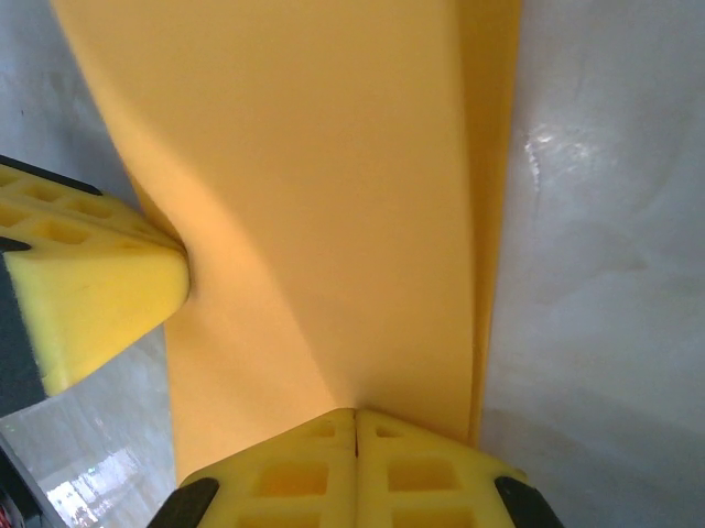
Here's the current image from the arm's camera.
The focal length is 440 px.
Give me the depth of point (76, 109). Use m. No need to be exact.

Relative to the camera, point (76, 109) sits at a depth of 0.14 metres.

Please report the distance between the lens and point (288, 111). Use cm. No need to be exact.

Point (288, 111) is at a depth of 8 centimetres.

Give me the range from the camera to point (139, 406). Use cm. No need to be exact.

The distance from the camera to point (139, 406) is 16 centimetres.

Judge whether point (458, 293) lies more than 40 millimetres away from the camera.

Yes

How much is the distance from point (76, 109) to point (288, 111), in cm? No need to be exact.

Point (288, 111) lies at a distance from point (76, 109) of about 10 centimetres.

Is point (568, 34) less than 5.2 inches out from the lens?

Yes

